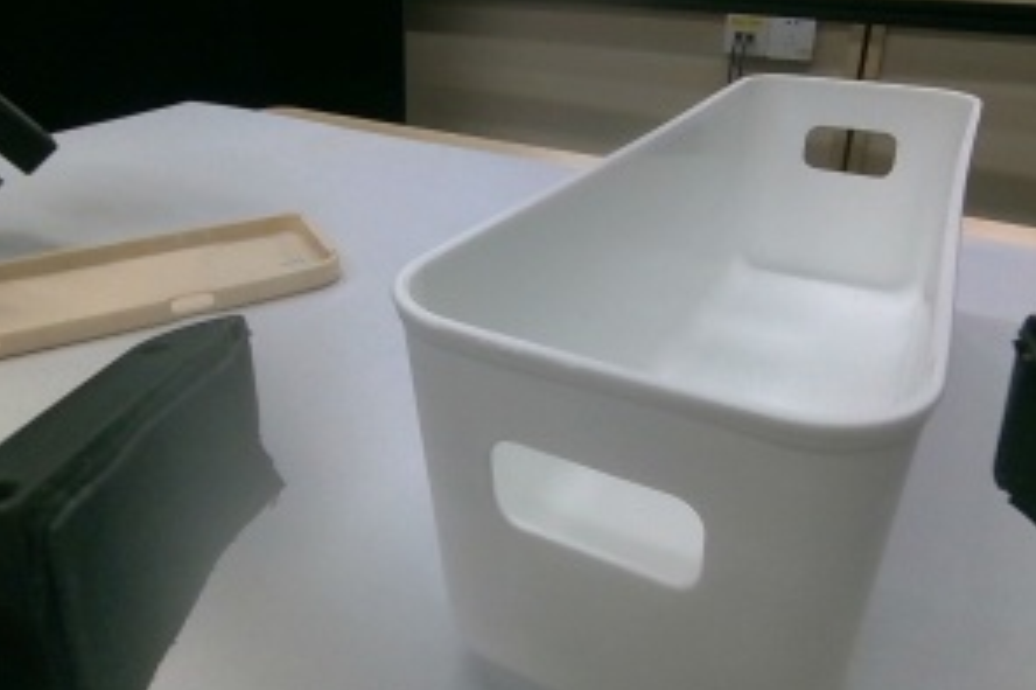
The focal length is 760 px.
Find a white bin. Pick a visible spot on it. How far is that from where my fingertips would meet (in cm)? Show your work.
Where the fingertips would meet: at (618, 333), depth ≈ 11.2 cm
White bin: at (680, 330), depth ≈ 31.4 cm
Ahead = object depth − fingertip depth = 31.4 − 11.2 = 20.2 cm
Right of the fingertips ≈ 4.1 cm
Down from the fingertips ≈ 1.1 cm
Distance = √(ahead² + right² + down²) = √(20.2² + 4.1² + 1.1²) = 20.6 cm
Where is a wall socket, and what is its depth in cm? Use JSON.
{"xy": [785, 36], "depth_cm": 144.8}
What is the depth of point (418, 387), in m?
0.148
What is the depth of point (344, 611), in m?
0.194
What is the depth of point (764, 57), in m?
1.481
